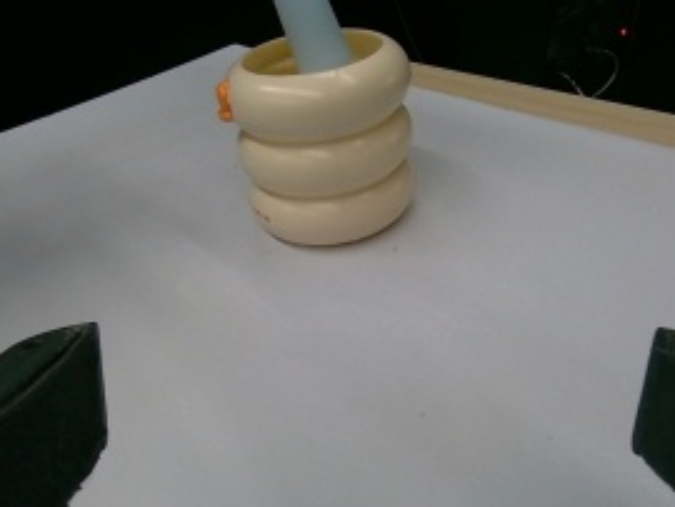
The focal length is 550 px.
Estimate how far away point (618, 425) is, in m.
0.21
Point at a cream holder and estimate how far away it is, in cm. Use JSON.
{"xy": [323, 121], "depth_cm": 27.0}
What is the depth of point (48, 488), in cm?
7.3
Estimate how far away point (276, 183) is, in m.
0.30
